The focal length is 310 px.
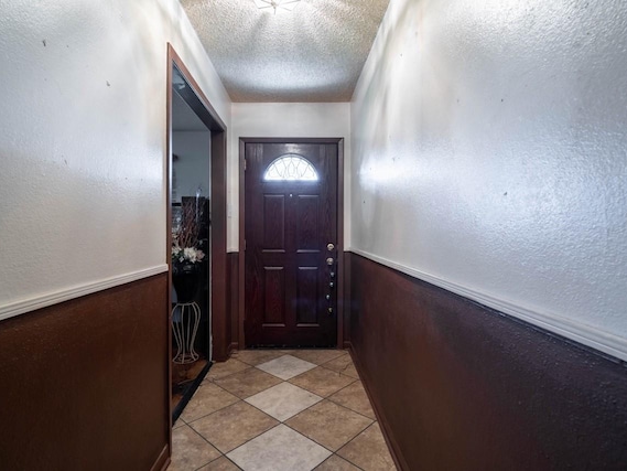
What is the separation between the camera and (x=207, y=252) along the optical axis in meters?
2.74

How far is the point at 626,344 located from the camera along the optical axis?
1.48ft

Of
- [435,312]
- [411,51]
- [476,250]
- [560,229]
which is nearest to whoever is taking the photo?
[560,229]

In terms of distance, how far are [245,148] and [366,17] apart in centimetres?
155

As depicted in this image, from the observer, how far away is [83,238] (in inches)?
36.7

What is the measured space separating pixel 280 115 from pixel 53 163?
2320 mm

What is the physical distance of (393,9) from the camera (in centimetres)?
157

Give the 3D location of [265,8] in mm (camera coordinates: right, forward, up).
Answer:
(-270, 1689, 1258)

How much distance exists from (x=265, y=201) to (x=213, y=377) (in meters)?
1.57

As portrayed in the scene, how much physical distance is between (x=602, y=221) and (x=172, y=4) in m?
1.97

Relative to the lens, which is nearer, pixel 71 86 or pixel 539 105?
pixel 539 105

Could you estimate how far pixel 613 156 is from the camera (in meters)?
0.47

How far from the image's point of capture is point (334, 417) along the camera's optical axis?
1870mm

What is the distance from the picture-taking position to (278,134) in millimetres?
2888

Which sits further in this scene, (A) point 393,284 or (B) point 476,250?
(A) point 393,284

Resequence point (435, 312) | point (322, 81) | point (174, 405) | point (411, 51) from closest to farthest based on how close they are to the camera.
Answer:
point (435, 312) → point (411, 51) → point (174, 405) → point (322, 81)

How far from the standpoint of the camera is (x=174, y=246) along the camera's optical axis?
7.92 feet

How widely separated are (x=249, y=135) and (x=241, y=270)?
1.29 meters

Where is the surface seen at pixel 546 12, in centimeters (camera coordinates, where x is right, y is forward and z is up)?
(45, 60, 43)

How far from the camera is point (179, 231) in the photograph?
2.53 metres

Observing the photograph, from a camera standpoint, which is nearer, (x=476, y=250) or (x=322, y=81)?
(x=476, y=250)

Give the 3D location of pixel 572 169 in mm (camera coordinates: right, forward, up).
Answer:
(451, 543, 115)

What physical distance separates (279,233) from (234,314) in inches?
34.9
